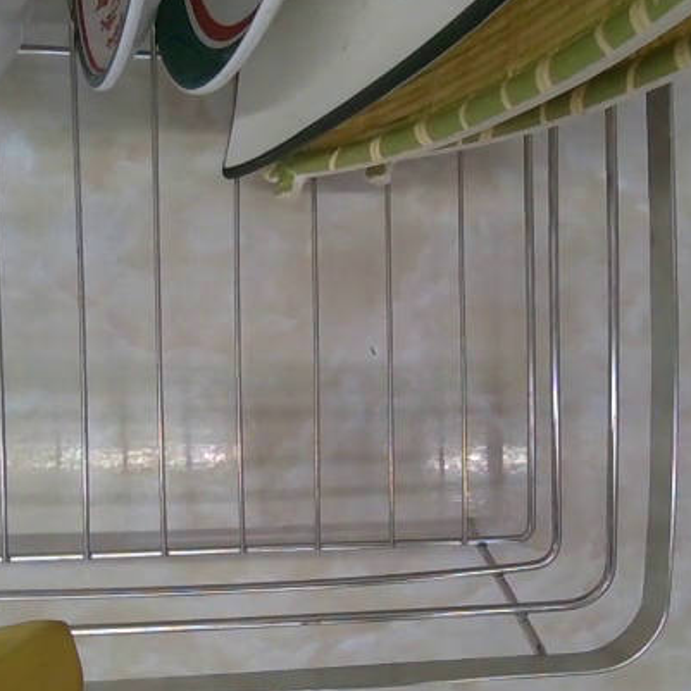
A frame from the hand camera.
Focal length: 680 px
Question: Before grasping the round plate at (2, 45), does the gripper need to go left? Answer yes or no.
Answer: yes

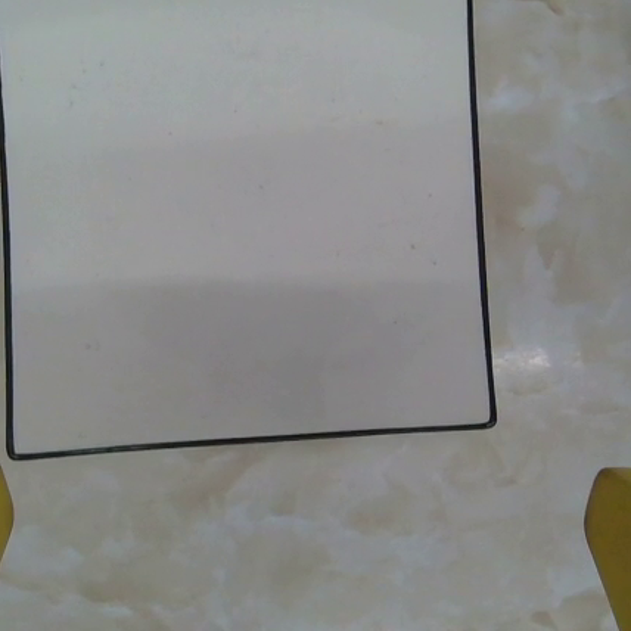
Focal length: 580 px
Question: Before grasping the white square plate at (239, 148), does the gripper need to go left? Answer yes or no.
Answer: yes

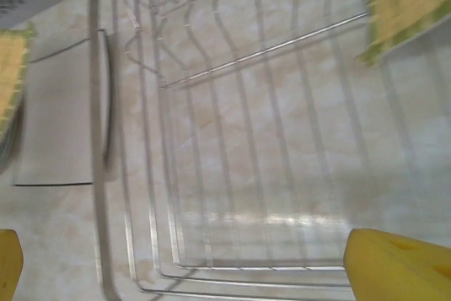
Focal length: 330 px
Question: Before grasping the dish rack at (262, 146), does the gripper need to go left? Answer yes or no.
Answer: no

